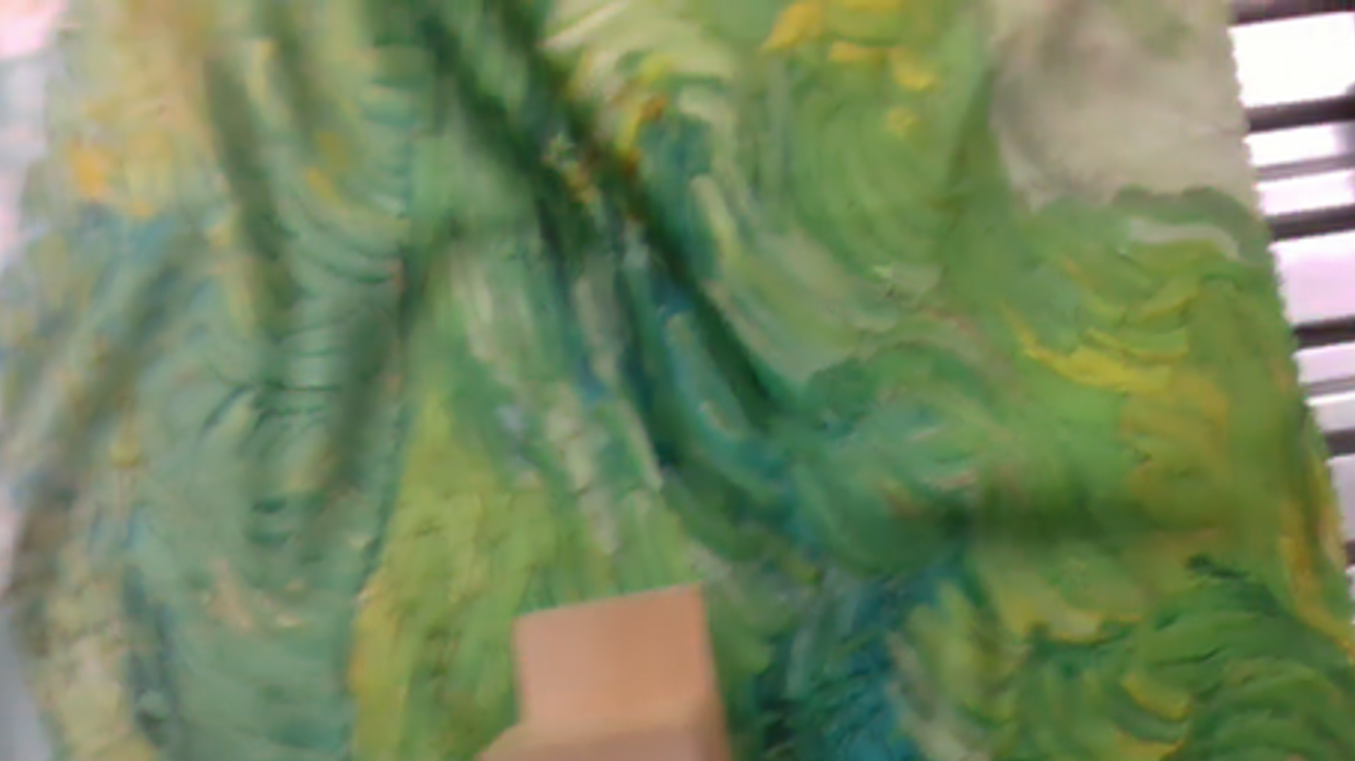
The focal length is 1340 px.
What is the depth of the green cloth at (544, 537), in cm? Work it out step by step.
True span ≈ 45.0 cm
Edge pixels: (25, 537), (1338, 537)
Span in the image = 1338 − 25 = 1313 px
Distance = focal length × true span ÷ span in the image = 1340 × 45.0 ÷ 1313 = 45.9 cm
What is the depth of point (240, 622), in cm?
45.5
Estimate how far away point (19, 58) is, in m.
0.456
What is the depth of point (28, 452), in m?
0.452
